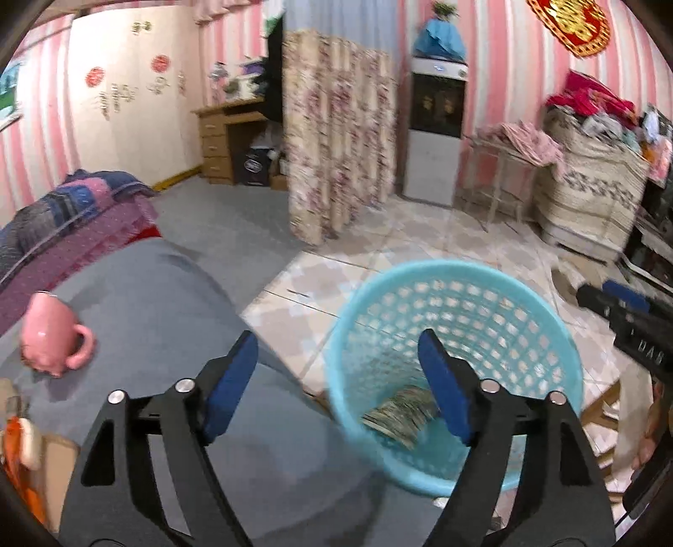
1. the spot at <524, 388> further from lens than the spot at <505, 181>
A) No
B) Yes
A) No
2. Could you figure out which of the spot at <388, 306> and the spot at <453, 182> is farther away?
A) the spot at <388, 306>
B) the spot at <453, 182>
B) the spot at <453, 182>
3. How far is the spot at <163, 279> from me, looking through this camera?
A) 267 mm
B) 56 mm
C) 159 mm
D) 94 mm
A) 267 mm
